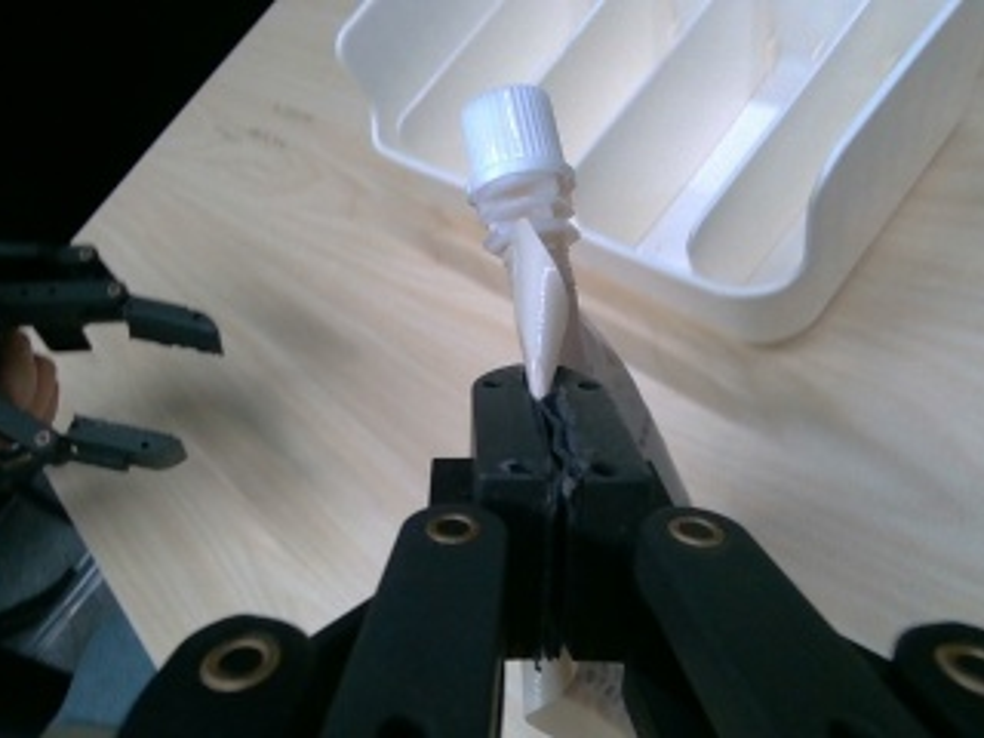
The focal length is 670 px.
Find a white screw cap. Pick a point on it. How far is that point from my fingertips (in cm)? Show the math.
Where the fingertips would meet: at (519, 407), depth ≈ 11.2 cm
White screw cap: at (508, 130), depth ≈ 10.0 cm
Forward = object depth − fingertip depth = 10.0 − 11.2 = -1.2 cm
Right of the fingertips ≈ -0.2 cm
Down from the fingertips ≈ -4.2 cm
Distance = √(forward² + right² + down²) = √((-1.2)² + (-0.2)² + (-4.2)²) = 4.4 cm
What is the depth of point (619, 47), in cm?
29.8
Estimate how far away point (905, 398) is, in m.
0.220
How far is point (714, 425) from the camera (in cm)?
24.4
